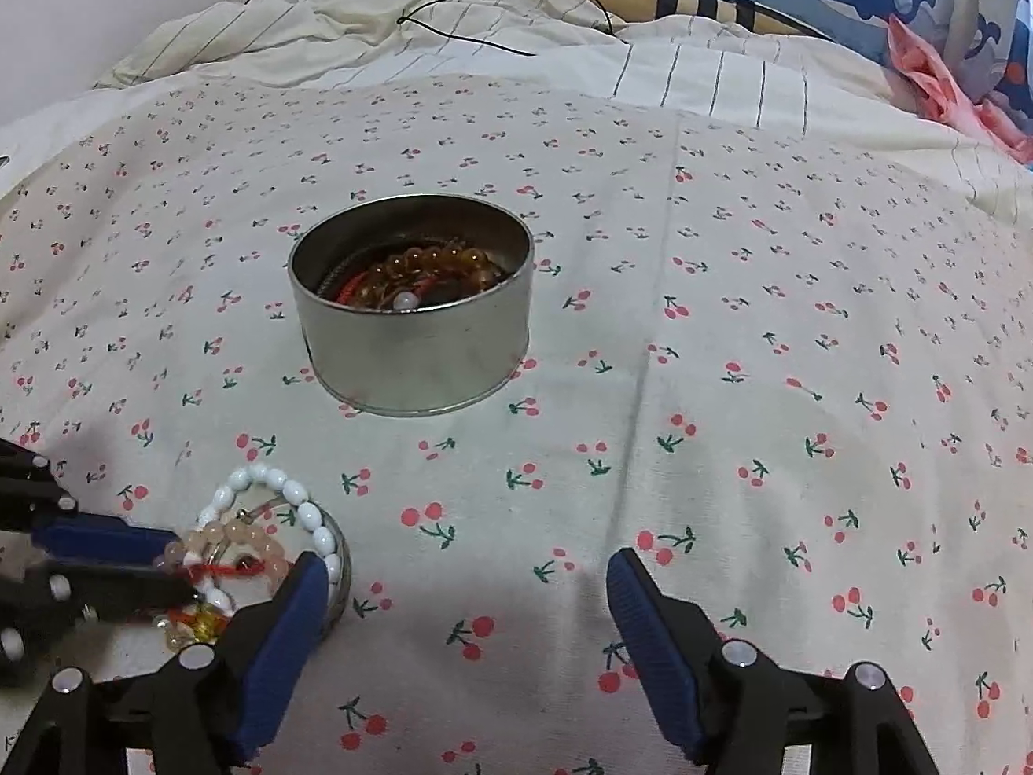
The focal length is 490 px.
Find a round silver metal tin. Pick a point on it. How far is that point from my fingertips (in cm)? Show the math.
Where the fingertips would meet: pixel (471, 572), depth: about 12.9 cm
Round silver metal tin: pixel (414, 350), depth: about 16.2 cm
Ahead = object depth - fingertip depth = 16.2 - 12.9 = 3.3 cm
Right of the fingertips: about -1.9 cm
Down from the fingertips: about -6.6 cm
Total distance = sqrt(ahead^2 + right^2 + down^2) = sqrt(3.3^2 + (-1.9)^2 + (-6.6)^2) = 7.6 cm
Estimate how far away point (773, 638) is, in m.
0.112
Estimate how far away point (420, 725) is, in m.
0.116
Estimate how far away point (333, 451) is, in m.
0.175
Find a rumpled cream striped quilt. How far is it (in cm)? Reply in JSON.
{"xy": [386, 44], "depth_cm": 57.0}
